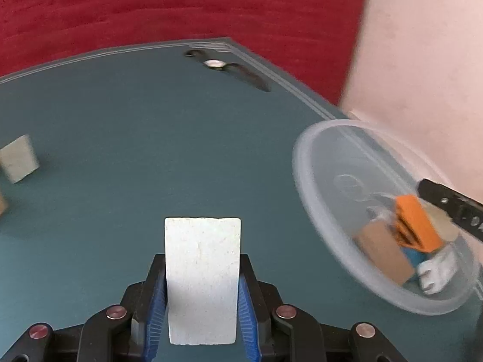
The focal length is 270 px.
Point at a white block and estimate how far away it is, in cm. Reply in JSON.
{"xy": [201, 248], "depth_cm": 10.2}
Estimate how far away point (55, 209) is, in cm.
19.3
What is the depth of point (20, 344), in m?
0.06
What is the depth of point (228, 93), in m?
0.34
